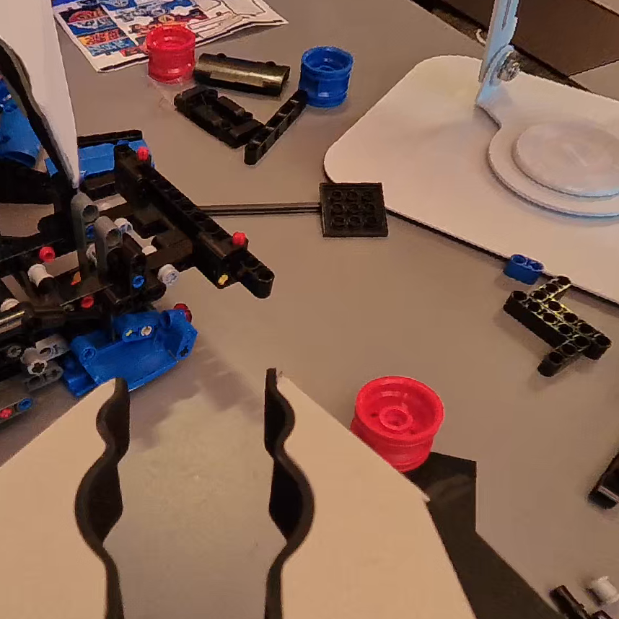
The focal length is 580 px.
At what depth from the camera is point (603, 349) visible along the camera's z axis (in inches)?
10.74

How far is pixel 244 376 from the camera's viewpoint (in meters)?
0.244

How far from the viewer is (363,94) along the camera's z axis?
41.3 cm

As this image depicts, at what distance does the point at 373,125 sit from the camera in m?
0.382

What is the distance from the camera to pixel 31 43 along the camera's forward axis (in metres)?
0.205

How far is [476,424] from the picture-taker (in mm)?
245

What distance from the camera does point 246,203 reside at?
1.067 ft

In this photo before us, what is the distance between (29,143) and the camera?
1.068 ft
